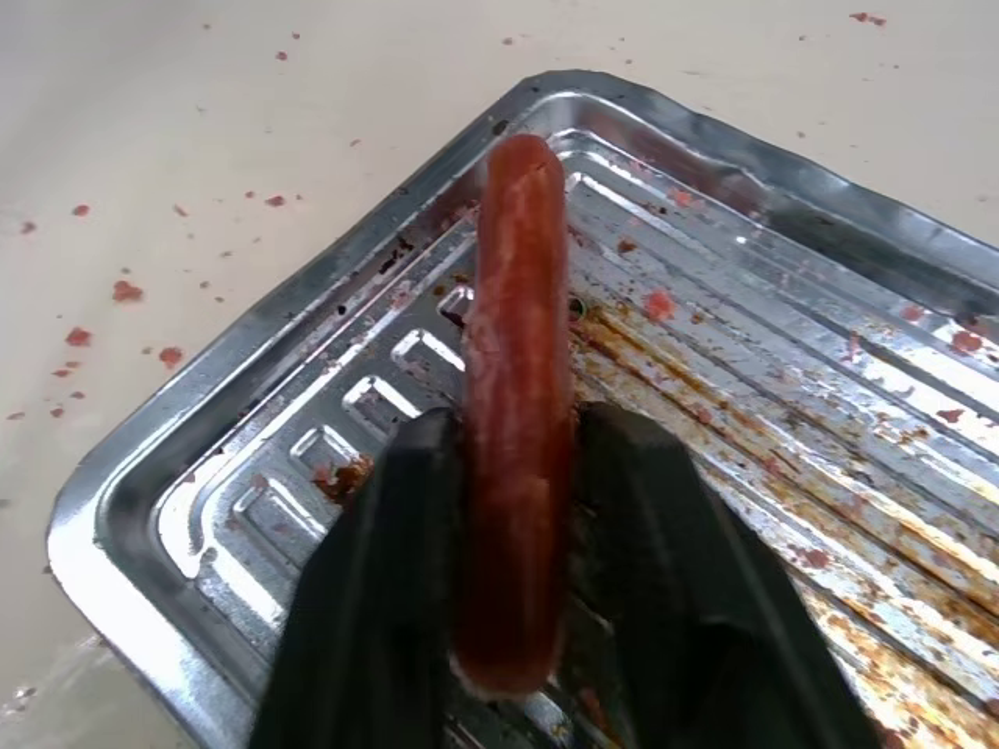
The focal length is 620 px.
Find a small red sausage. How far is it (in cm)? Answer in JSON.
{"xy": [519, 359], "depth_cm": 9.0}
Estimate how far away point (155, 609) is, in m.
0.09
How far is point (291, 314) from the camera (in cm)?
12.0
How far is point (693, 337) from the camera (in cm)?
12.3
